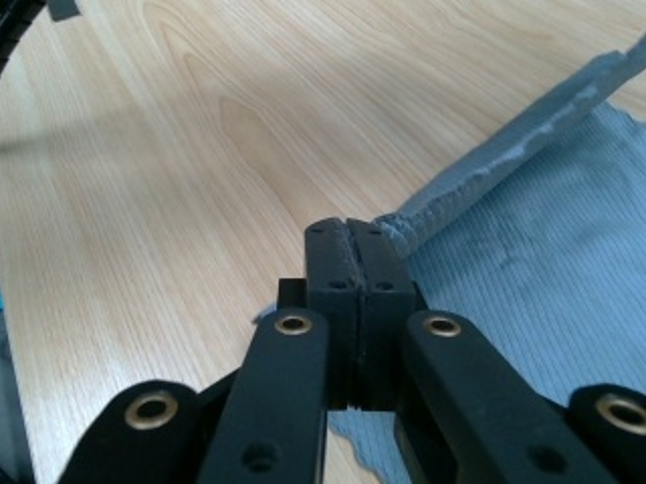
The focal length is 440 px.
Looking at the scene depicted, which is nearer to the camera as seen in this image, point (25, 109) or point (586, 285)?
point (586, 285)

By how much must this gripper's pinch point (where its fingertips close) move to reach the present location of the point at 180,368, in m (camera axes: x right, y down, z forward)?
(-0.059, 0.042, 0.053)

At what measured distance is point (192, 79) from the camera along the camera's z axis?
0.908 ft

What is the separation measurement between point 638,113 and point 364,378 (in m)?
0.269

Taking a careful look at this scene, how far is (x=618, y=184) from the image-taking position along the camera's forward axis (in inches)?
8.87

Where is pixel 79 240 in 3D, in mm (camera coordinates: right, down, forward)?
(-114, 0, 200)

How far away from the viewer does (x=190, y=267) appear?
0.192 metres

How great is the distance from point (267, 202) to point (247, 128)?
59 mm

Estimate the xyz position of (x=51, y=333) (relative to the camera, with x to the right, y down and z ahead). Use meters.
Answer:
(-0.110, 0.037, 0.173)

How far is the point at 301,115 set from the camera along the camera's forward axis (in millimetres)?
255

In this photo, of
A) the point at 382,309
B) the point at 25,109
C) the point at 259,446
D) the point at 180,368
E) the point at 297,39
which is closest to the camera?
the point at 259,446

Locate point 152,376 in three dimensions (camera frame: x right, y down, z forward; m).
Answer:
(-0.065, 0.051, 0.163)

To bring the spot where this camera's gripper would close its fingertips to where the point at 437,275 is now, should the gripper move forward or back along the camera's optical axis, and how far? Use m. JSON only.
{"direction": "forward", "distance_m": 0.078}

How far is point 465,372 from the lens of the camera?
63mm

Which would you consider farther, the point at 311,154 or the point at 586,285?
the point at 311,154

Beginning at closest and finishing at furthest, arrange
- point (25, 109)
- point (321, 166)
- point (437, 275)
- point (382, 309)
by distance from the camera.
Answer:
point (382, 309) < point (437, 275) < point (321, 166) < point (25, 109)

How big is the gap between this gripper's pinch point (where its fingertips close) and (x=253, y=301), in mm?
80

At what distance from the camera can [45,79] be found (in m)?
0.277

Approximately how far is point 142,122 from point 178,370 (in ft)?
0.513

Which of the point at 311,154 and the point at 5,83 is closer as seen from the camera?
the point at 311,154

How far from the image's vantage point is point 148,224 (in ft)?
0.676

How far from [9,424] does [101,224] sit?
108 mm

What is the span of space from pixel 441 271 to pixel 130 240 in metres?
0.141

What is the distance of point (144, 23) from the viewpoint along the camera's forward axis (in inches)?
12.60

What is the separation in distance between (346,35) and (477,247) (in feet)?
0.630

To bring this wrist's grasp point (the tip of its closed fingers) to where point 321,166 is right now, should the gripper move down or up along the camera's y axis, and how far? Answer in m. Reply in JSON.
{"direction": "up", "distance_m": 0.046}

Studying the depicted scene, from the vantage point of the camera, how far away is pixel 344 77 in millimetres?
279
